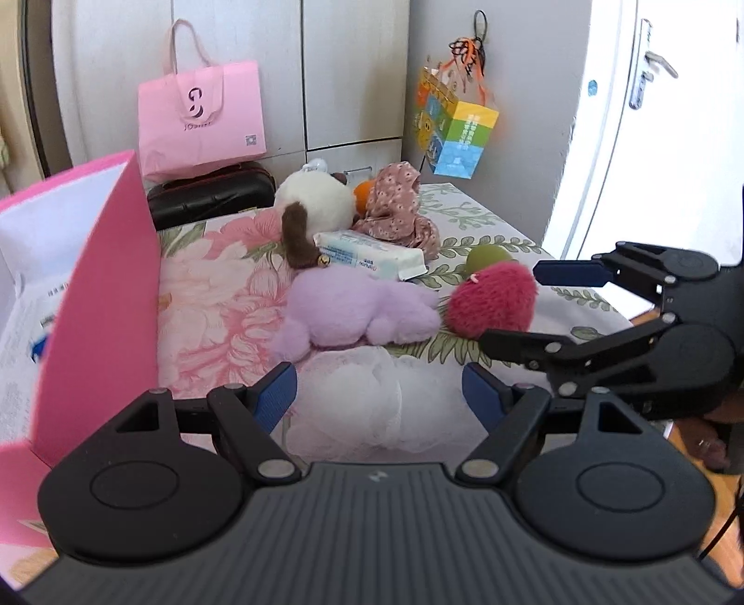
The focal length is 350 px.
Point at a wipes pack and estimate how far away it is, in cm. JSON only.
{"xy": [372, 256], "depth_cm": 25.3}
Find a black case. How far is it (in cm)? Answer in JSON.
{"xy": [209, 198], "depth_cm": 72.1}
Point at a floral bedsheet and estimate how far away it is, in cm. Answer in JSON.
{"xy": [222, 297], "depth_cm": 26.1}
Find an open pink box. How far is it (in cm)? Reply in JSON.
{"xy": [102, 297], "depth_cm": 13.1}
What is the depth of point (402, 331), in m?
0.213
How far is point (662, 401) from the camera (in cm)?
9.2
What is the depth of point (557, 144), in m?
0.575
